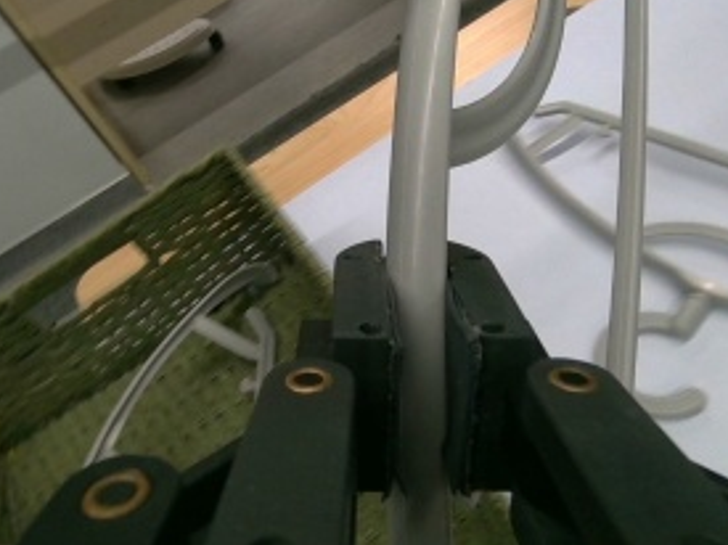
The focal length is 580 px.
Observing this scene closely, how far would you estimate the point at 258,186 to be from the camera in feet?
1.102

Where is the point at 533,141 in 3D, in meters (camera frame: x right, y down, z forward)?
(0.135, -0.105, 0.458)

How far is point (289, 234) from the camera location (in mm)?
303

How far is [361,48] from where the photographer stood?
1.654 m

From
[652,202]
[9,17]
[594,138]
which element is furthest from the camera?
[9,17]

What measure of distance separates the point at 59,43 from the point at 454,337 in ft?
4.697

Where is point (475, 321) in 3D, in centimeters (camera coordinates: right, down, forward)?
(1.5, 0.7, 8.1)

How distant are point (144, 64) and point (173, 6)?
472 millimetres

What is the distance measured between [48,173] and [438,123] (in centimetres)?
149.3

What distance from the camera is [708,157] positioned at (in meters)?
0.392

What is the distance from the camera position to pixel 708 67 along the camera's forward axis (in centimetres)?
45.9

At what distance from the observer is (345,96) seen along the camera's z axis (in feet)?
5.056

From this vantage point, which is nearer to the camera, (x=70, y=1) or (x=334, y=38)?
(x=70, y=1)

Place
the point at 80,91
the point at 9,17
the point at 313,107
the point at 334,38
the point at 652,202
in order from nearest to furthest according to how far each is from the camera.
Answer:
the point at 652,202 < the point at 9,17 < the point at 80,91 < the point at 313,107 < the point at 334,38

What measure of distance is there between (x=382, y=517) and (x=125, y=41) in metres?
1.327

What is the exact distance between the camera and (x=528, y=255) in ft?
1.308

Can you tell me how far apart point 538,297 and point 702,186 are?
0.141 meters

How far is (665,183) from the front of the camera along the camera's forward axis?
40.5cm

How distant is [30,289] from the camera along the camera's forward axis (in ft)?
1.137

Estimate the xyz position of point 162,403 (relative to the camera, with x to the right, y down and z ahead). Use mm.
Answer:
(-139, 90, 395)

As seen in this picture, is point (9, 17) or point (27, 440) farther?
point (9, 17)

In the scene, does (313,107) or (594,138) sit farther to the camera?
(313,107)

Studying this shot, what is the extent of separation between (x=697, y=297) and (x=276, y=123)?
1353 mm
